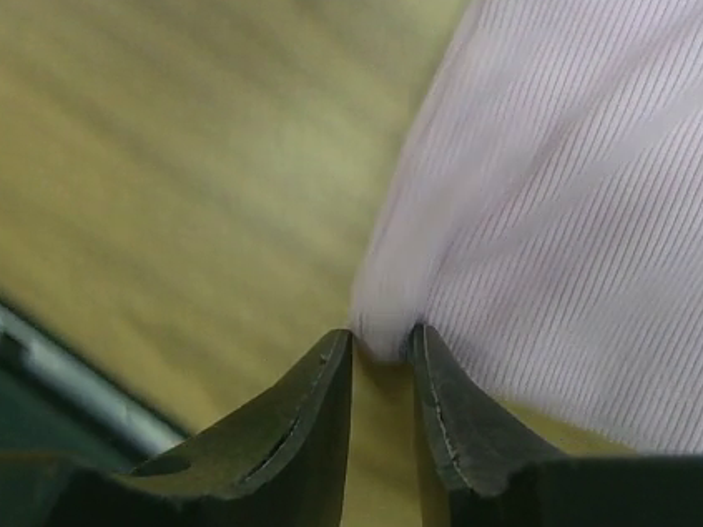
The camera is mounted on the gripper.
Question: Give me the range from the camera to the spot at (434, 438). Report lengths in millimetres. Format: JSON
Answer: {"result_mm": 86}

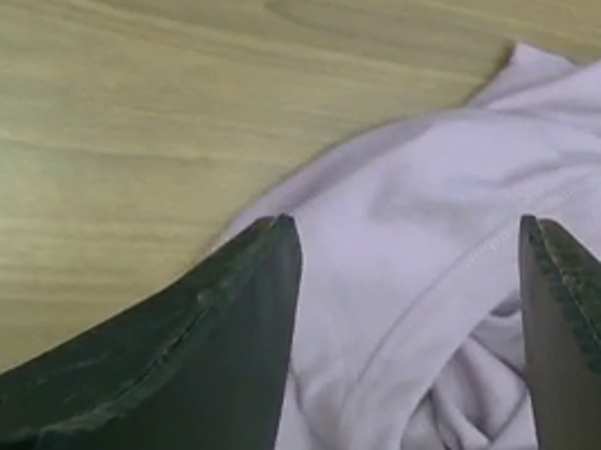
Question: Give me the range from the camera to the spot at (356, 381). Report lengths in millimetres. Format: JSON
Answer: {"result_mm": 341}

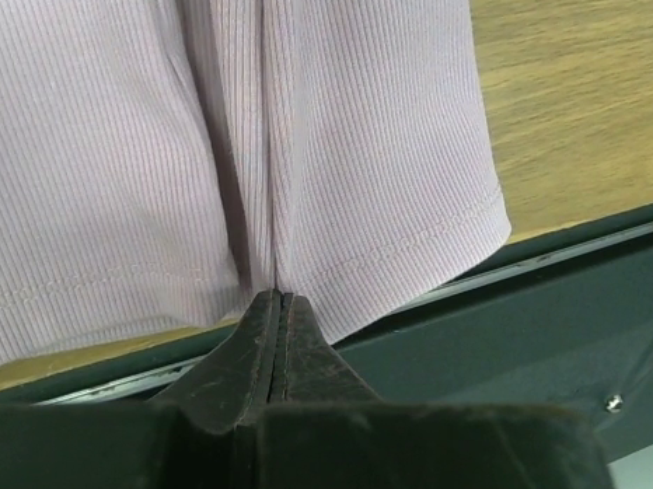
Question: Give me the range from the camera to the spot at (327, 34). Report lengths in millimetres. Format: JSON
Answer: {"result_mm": 138}

